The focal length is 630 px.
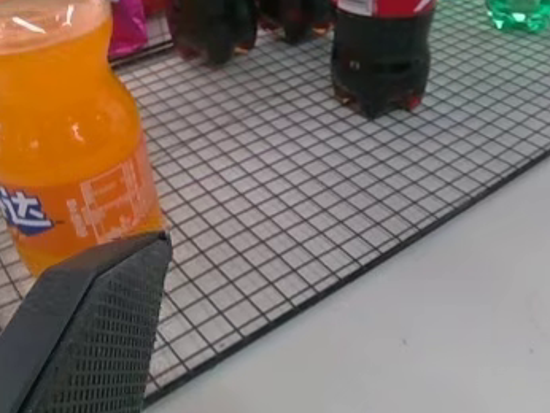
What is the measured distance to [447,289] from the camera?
263mm

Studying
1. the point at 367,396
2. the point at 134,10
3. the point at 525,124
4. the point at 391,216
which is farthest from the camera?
the point at 134,10

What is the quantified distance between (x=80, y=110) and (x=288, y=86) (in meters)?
0.208

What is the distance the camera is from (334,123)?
373mm

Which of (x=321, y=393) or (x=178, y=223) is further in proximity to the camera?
(x=178, y=223)

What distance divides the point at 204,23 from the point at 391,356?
0.258 metres

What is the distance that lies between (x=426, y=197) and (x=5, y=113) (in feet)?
0.637

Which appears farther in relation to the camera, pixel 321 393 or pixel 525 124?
pixel 525 124

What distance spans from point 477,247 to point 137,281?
0.221 metres

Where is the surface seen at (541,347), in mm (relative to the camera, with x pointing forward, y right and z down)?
(237, 104, 55)

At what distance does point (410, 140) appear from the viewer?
0.353 meters

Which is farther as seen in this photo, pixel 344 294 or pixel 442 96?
pixel 442 96

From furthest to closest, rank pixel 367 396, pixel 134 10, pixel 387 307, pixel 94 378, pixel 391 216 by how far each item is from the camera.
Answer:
pixel 134 10, pixel 391 216, pixel 387 307, pixel 367 396, pixel 94 378

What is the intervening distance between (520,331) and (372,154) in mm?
135

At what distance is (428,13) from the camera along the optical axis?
33.7 centimetres

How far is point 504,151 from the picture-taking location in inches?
13.34

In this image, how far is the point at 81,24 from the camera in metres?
0.212

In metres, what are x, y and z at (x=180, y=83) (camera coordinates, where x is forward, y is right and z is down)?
(0.419, -0.062, -0.082)

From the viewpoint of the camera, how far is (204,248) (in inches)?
11.58

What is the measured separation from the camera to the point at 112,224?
252 mm

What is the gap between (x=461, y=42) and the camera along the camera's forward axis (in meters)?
0.446

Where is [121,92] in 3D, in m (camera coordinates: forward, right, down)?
(0.240, -0.058, -0.043)

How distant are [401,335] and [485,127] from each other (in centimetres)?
16.6
